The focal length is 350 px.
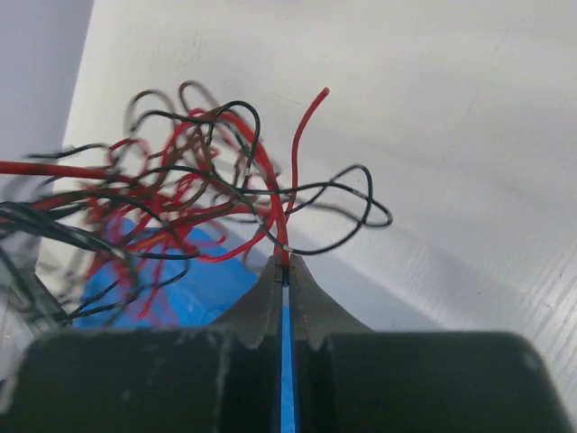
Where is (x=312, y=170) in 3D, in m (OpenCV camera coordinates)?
(0.022, -0.048, 0.336)

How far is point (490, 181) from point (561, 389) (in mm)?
147

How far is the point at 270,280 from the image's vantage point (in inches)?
4.49

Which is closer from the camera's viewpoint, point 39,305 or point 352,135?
point 352,135

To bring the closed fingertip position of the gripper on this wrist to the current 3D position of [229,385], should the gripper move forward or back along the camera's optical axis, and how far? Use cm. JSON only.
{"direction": "back", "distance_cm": 11.4}

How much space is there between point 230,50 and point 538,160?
0.320 meters

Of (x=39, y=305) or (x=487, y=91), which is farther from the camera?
(x=39, y=305)

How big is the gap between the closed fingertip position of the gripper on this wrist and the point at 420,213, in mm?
172

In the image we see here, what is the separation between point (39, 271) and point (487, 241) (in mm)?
739

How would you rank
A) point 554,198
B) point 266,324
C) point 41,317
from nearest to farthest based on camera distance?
point 266,324 → point 554,198 → point 41,317

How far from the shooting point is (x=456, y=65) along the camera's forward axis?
0.267m

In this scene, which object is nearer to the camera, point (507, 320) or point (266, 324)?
point (266, 324)

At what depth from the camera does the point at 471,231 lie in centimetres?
26.2

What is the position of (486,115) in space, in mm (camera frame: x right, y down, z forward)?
(145, -77, 256)

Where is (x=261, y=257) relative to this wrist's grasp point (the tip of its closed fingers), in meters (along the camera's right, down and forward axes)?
(-0.027, 0.020, 0.218)

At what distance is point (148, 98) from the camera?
47.3cm

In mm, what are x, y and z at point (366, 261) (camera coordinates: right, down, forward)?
(67, 35, 307)

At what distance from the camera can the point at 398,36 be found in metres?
0.291

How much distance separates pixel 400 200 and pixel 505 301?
106 millimetres

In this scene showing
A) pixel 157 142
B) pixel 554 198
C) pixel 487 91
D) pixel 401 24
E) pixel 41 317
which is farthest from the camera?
pixel 41 317

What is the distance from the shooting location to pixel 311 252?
33.6cm

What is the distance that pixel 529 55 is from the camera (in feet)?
0.794

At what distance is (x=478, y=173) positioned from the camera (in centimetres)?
25.9

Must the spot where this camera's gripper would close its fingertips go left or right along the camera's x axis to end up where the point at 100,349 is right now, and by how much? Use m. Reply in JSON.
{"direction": "left", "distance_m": 0.016}

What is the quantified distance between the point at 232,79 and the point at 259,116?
0.062 meters

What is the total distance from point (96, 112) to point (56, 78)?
15.7cm

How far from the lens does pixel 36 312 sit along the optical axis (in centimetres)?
65.6
